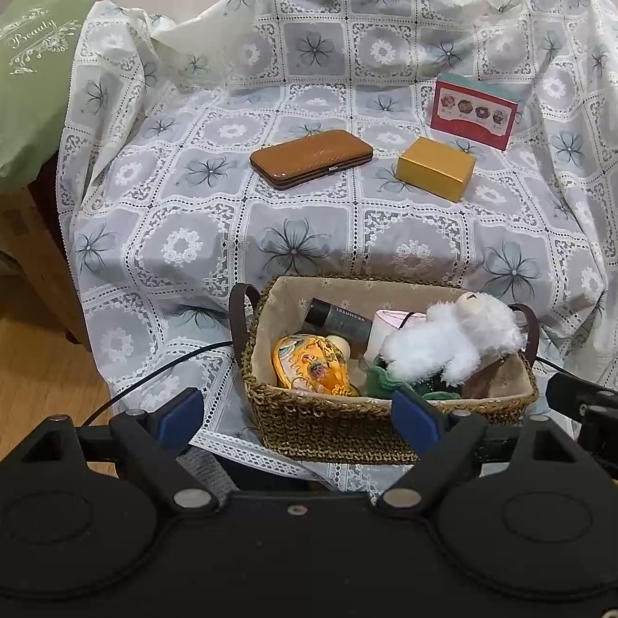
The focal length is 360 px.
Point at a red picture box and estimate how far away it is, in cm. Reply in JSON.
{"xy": [474, 111], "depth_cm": 45.3}
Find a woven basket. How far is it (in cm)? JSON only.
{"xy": [334, 429], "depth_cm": 24.4}
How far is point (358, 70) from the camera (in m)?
0.527
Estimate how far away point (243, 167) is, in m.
0.424
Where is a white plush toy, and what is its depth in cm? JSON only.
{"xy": [452, 341], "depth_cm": 24.9}
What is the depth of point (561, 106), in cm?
40.0
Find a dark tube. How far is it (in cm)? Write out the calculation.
Location: (338, 316)
Edges: (307, 312), (368, 339)
Apparent size = √((368 - 307)² + (339 - 312)²) = 67 px
Physical size ≈ 6.9 cm
Distance = focal length × physical size / apparent size = 360 × 6.9 / 67 = 37.1 cm
